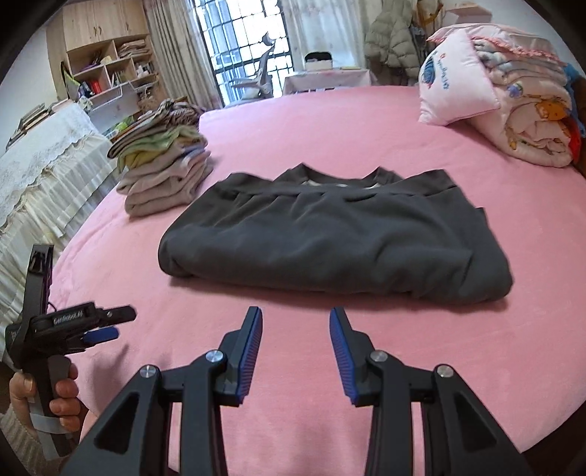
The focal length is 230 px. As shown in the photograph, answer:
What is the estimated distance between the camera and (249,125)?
0.892 meters

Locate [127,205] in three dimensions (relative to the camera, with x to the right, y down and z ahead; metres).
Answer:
(-0.457, -0.096, 0.508)

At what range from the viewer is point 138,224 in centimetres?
49.7

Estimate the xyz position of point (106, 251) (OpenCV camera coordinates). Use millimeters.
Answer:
(-480, 24, 440)

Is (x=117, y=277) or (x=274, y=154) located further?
(x=274, y=154)

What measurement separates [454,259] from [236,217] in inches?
12.91

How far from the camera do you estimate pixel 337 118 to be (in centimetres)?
76.5

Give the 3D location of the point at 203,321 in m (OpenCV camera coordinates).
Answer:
(-0.118, 0.108, 0.270)

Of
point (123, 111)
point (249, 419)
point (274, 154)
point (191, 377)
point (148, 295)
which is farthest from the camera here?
point (123, 111)

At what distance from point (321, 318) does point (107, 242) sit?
23.09 inches

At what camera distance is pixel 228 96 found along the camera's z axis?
226.4 cm

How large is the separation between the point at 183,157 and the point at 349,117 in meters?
0.606

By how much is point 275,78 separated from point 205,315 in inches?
101.90

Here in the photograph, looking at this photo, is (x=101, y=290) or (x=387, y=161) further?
(x=387, y=161)

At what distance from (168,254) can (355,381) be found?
33.1 cm

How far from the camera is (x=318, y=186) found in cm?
38.8

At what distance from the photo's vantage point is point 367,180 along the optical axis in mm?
415

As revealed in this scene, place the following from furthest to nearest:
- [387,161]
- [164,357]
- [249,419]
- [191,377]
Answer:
[387,161]
[164,357]
[249,419]
[191,377]

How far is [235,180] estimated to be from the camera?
413mm

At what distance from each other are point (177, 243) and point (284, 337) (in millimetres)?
215

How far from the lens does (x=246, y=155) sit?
0.634 meters

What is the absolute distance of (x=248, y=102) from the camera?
176.1cm
